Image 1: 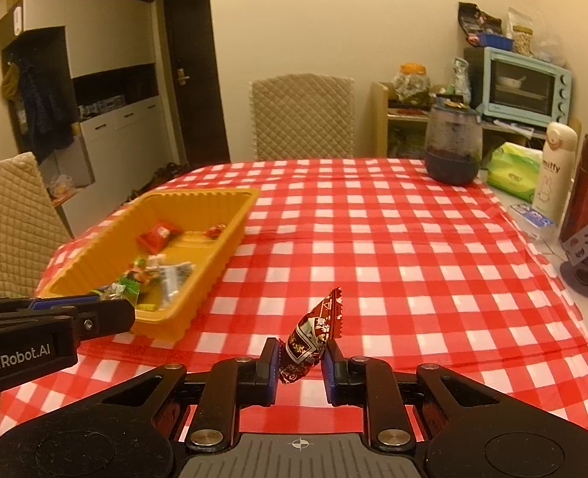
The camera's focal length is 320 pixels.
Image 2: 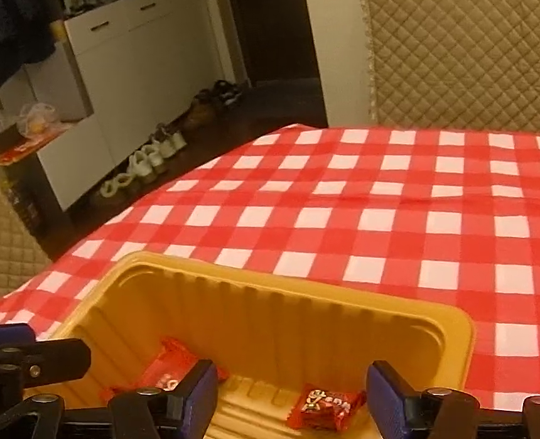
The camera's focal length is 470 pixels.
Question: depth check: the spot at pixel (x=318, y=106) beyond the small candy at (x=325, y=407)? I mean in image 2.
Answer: Yep

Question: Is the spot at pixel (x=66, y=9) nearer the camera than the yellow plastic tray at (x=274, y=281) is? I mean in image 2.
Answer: Nope

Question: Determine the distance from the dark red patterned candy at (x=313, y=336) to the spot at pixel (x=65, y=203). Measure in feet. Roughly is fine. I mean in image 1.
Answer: 8

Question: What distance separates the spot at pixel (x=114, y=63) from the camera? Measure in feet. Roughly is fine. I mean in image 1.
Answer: 7

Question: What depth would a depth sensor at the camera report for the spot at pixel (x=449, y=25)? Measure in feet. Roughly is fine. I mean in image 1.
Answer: 4

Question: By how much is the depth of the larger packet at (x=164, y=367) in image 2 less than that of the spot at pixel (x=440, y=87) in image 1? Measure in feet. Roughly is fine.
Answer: 3

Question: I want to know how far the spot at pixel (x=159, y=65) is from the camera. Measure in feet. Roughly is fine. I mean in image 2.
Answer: 8

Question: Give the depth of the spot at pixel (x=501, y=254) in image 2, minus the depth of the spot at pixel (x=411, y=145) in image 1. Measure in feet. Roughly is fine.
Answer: -4

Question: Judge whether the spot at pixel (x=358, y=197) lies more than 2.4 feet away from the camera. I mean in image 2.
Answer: Nope

